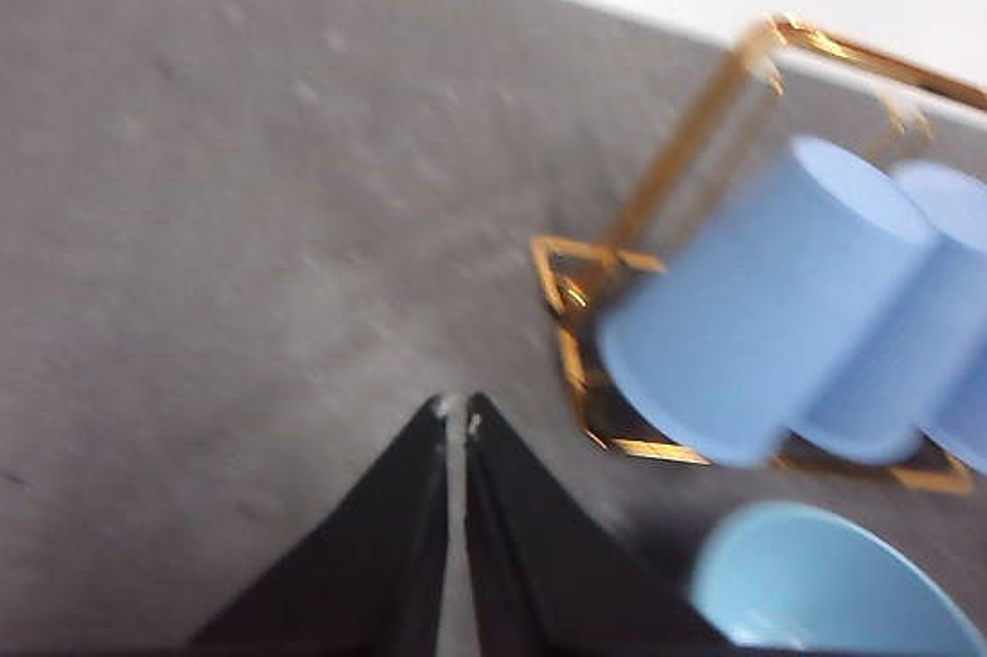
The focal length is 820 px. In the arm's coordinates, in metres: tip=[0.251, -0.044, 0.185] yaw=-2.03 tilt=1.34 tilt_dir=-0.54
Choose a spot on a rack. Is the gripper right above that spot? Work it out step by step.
Rack: at (681, 153)
Spot straight below the gripper: below the image
Error right in the image ~ 0.112 m
Error up in the image ~ 0.211 m
Image right, in the arm's axes = (cos(yaw), sin(yaw)) = (cos(-2.03), sin(-2.03)) = (-0.443, -0.896)
Image up, in the arm's axes = (-sin(yaw), cos(yaw)) = (0.896, -0.443)
Move = error right * image right + error up * image up = 0.112 * (-0.443, -0.896) + 0.211 * (0.896, -0.443) = (0.139, -0.194) m
Target = tip + move = (0.251, -0.044) + (0.139, -0.194) = (0.390, -0.238) m
Distance to move = sqrt(0.139**2 + (-0.194)**2) = 0.239 m
Lined up (within 0.02 m)? 0.239 >= 0.02, so no
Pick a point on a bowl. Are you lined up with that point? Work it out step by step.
Bowl: at (831, 585)
Spot straight below the gripper: below the image
Error right in the image ~ 0.189 m
Error up in the image ~ 0.087 m
Image right, in the arm's axes = (cos(yaw), sin(yaw)) = (cos(-2.03), sin(-2.03)) = (-0.443, -0.896)
Image up, in the arm's axes = (-sin(yaw), cos(yaw)) = (0.896, -0.443)
Move = error right * image right + error up * image up = 0.189 * (-0.443, -0.896) + 0.087 * (0.896, -0.443) = (-0.006, -0.208) m
Target = tip + move = (0.251, -0.044) + (-0.006, -0.208) = (0.245, -0.252) m
Distance to move = sqrt((-0.006)**2 + (-0.208)**2) = 0.208 m
Lined up (within 0.02 m)? 0.208 >= 0.02, so no
